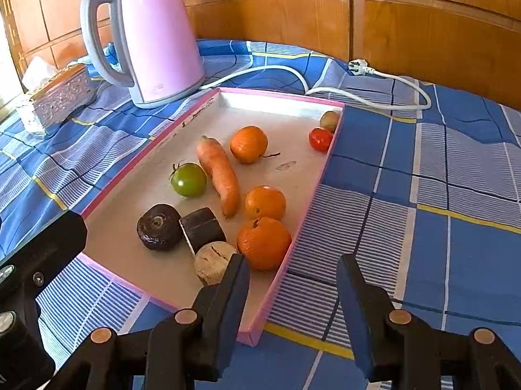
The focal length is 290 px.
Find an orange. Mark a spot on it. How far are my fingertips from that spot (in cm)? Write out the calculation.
Where the fingertips would meet: pixel (293, 263), depth ≈ 12.9 cm
Orange: pixel (263, 238), depth ≈ 19.5 cm
Forward = object depth − fingertip depth = 19.5 − 12.9 = 6.6 cm
Right of the fingertips ≈ -2.0 cm
Down from the fingertips ≈ 0.1 cm
Distance = √(forward² + right² + down²) = √(6.6² + (-2.0)² + 0.1²) = 6.9 cm
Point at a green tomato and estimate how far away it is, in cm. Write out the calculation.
Location: (189, 179)
Opposite edges: (181, 164), (197, 196)
Size in pixels = √((197 − 181)² + (196 − 164)²) = 36 px
Physical size ≈ 3.3 cm
Depth = focal length × physical size ÷ size in pixels = 290 × 3.3 ÷ 36 = 26.6 cm
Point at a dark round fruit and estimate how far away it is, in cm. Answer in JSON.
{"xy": [160, 230], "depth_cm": 21.4}
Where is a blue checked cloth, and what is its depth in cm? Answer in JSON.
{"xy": [483, 213], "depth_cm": 24.7}
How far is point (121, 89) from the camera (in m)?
0.535
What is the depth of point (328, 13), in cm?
46.4
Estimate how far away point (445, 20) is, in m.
0.392
